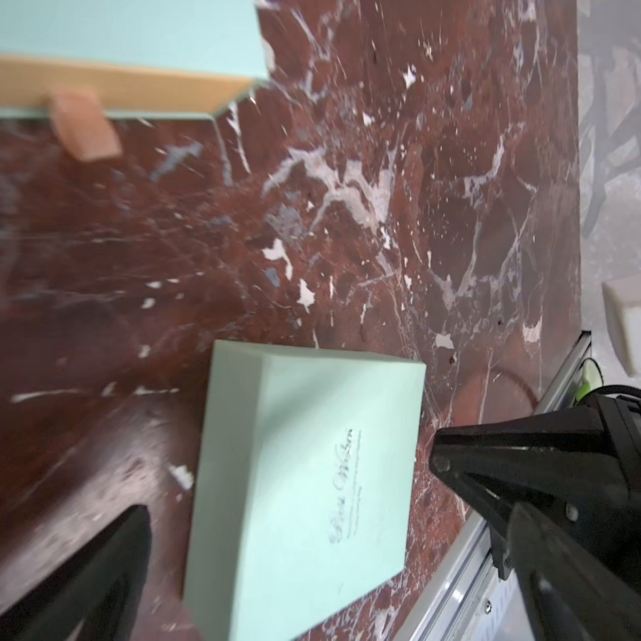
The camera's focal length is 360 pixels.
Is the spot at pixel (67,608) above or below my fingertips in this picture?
below
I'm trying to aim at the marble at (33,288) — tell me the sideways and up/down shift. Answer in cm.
left: 8.0 centimetres, then up: 5.1 centimetres
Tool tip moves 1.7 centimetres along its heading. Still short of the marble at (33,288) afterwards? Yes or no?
yes
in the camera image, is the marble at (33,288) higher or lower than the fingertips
higher
